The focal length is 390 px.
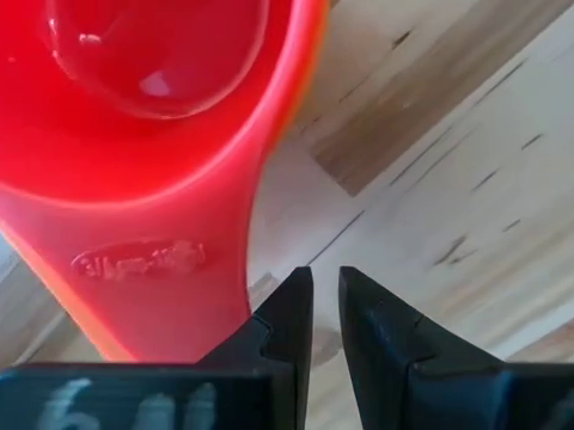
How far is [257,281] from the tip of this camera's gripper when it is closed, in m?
0.038

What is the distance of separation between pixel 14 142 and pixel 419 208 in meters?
0.108

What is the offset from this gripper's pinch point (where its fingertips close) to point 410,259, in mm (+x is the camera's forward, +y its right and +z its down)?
(22, 30, -5)

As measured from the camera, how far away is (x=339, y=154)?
120mm

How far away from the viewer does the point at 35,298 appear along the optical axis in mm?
150

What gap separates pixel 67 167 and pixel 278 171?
0.060 meters

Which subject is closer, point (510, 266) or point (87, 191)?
point (87, 191)

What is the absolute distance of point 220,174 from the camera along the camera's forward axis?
6.8 cm

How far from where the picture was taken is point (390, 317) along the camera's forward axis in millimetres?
74

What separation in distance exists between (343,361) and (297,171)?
0.258ft

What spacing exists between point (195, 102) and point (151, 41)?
0.020 m

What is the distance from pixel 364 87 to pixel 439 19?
2.6 cm

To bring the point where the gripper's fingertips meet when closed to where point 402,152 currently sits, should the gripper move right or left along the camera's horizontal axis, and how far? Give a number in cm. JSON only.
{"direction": "right", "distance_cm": 2.3}

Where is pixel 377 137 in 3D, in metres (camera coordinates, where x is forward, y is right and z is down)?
(0.117, 0.027, -0.023)

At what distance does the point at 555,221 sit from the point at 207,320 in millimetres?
112

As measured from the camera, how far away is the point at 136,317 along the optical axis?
85mm

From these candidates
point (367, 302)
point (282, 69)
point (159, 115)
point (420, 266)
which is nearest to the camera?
point (282, 69)

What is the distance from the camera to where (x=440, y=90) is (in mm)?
110

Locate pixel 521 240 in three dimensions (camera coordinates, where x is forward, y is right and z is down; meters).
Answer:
(0.125, 0.077, 0.008)

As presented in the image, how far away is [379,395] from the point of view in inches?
2.82

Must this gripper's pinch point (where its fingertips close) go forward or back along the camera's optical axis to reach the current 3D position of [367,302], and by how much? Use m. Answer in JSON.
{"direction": "back", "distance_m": 0.028}

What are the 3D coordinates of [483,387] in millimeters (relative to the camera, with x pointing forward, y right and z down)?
(40, 21, 18)

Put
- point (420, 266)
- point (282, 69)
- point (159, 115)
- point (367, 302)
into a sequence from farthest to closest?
1. point (420, 266)
2. point (159, 115)
3. point (367, 302)
4. point (282, 69)

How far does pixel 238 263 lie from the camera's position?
0.257ft

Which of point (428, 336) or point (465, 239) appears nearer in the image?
point (428, 336)

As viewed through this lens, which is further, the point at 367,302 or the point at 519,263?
the point at 519,263

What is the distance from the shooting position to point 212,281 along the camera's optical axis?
8.0cm
